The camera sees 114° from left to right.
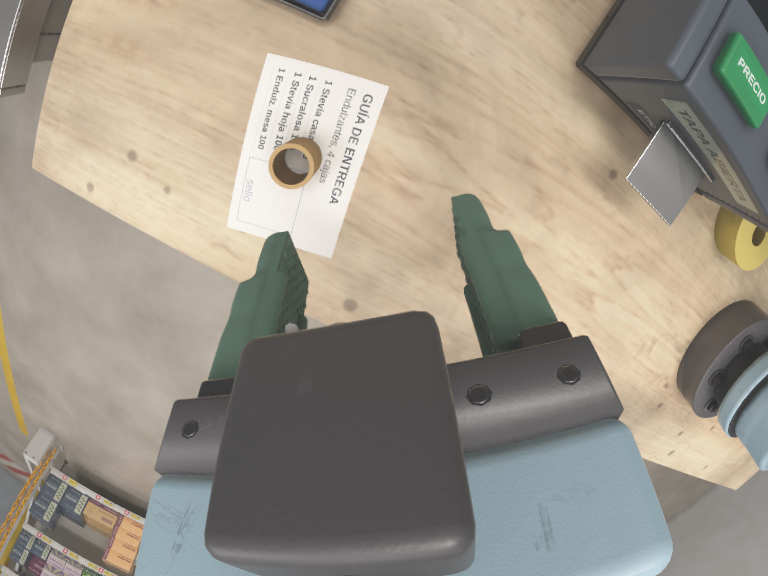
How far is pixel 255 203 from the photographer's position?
11.18 inches

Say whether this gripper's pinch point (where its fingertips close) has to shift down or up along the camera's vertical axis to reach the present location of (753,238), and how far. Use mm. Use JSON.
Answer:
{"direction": "up", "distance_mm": 32}

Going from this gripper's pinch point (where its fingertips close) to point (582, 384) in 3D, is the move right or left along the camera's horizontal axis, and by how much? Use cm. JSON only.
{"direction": "right", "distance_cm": 4.0}

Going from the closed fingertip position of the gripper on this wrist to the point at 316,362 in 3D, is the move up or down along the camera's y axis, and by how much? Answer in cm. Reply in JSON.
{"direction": "down", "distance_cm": 3.0}

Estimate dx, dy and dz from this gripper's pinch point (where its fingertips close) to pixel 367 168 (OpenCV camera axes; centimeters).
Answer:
(-0.8, -6.8, 11.5)

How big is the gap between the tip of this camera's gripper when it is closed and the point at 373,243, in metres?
0.145

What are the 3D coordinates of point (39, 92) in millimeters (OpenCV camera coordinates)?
(-1338, -760, 933)

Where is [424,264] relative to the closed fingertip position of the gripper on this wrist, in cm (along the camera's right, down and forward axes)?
(3.6, 0.0, 15.3)

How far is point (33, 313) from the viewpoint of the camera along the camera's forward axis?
143.9cm

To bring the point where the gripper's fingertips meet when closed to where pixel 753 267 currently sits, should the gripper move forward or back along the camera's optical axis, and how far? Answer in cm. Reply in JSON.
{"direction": "forward", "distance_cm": 11.1}

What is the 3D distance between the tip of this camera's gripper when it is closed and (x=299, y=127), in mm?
149

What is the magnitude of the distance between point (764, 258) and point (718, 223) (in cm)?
7.6

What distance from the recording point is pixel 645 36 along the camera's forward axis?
0.149 m

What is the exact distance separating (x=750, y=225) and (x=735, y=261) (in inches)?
1.58

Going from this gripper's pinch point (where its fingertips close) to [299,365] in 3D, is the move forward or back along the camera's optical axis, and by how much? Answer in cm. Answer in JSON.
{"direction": "back", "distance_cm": 10.4}

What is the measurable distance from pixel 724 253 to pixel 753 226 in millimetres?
45

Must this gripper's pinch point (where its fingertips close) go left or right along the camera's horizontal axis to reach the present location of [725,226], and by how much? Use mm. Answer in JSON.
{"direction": "right", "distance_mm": 335}

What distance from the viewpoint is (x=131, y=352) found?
1530 millimetres

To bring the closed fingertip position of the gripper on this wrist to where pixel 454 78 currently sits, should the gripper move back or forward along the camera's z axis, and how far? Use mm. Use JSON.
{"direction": "forward", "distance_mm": 82}

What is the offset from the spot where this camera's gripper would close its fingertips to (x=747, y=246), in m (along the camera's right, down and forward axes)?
(0.359, -0.021, 0.100)
